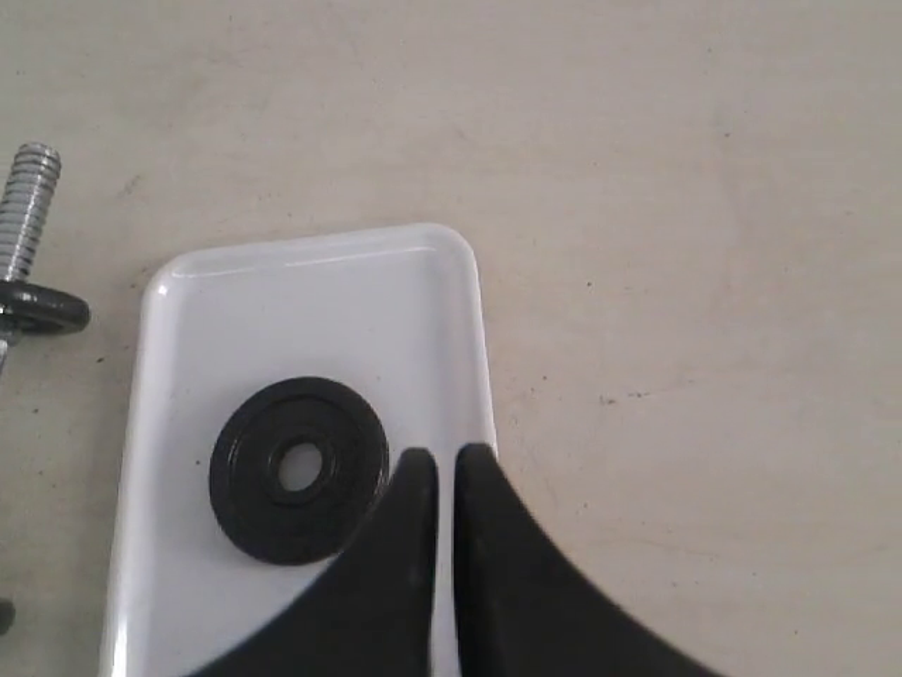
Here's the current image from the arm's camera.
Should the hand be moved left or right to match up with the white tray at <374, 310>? Left for the white tray at <374, 310>.
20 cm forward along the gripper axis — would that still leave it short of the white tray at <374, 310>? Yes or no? Yes
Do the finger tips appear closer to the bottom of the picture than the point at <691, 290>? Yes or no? Yes.
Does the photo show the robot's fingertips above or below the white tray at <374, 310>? The robot's fingertips appear below the white tray at <374, 310> in the photo.
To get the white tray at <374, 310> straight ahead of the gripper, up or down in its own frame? Move the gripper down.
